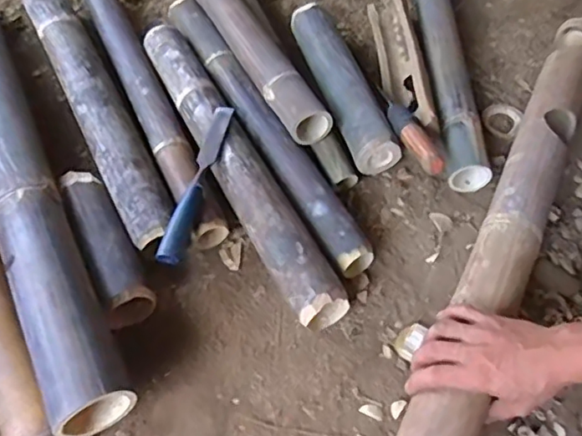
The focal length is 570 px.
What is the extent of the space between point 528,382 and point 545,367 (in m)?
0.021

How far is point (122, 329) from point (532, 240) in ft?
1.554

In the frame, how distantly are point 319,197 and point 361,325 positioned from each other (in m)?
0.163

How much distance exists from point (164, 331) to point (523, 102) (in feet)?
1.999

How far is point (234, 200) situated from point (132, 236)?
0.414 ft

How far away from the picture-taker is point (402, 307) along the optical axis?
2.220ft

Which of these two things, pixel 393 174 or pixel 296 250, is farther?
pixel 393 174

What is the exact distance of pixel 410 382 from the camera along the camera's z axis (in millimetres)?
568

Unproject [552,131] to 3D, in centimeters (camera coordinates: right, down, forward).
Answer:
(34.2, -11.3, 71.2)

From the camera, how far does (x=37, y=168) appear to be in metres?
0.711

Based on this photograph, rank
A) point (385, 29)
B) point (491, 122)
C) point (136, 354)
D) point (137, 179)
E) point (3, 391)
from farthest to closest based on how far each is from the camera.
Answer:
point (385, 29) > point (491, 122) > point (137, 179) > point (136, 354) > point (3, 391)

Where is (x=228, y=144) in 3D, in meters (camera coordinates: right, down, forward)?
(-0.079, -0.096, 0.750)

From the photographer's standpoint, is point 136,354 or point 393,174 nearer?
point 136,354

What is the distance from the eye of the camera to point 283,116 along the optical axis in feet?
2.491

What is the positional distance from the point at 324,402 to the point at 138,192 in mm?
333

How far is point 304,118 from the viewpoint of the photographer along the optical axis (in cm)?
74.4

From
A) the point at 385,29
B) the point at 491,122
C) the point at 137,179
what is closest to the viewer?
the point at 137,179

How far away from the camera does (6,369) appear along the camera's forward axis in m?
0.605

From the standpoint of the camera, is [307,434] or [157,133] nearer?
[307,434]

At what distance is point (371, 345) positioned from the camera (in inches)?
25.84

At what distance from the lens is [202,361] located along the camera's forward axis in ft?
2.159

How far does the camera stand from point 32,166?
70.5cm

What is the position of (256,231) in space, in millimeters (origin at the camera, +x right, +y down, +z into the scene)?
(-40, 16, 690)
